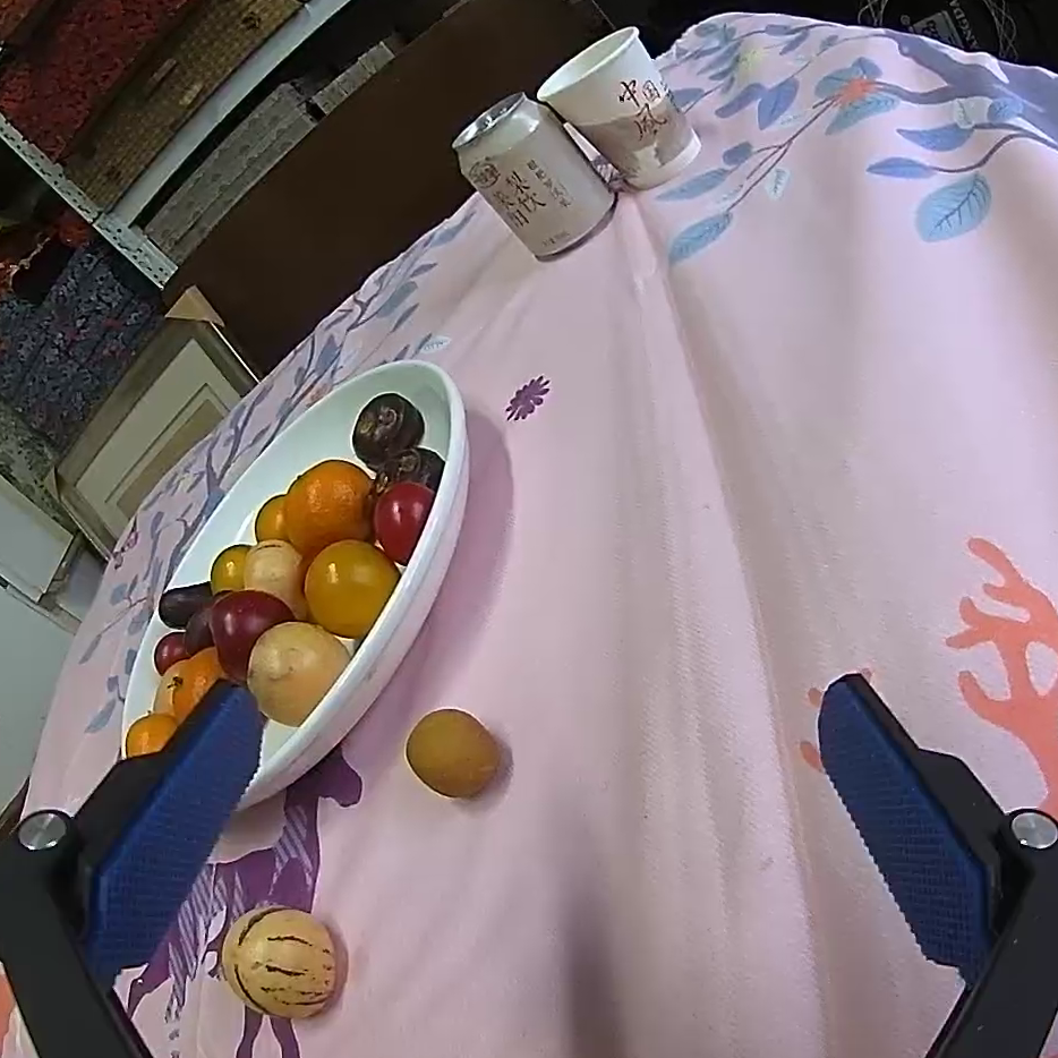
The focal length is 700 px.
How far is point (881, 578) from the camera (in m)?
0.148
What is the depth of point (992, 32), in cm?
78.5
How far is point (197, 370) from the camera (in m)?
1.199
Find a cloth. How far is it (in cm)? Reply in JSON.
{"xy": [981, 392], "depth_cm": 16.0}
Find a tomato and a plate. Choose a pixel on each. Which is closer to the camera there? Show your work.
Tomato: pixel (402, 509), depth ≈ 25.6 cm
Plate: pixel (314, 437), depth ≈ 40.4 cm
Depths: 25.6 < 40.4
Closer to the camera: tomato
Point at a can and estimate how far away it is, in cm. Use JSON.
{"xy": [515, 151], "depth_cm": 35.8}
